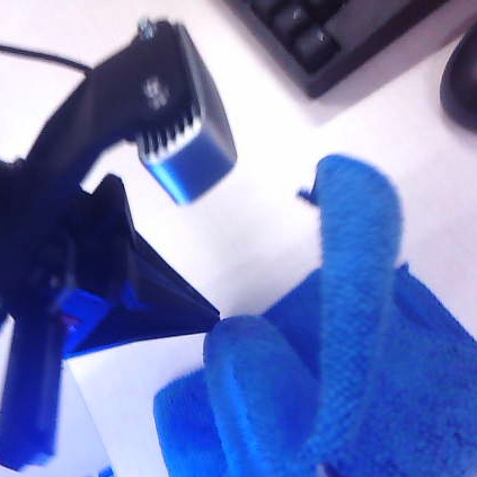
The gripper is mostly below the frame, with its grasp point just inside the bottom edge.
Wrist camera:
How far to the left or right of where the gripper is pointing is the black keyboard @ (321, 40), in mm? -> 77 mm right
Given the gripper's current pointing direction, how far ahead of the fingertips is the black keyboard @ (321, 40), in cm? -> 22.8 cm
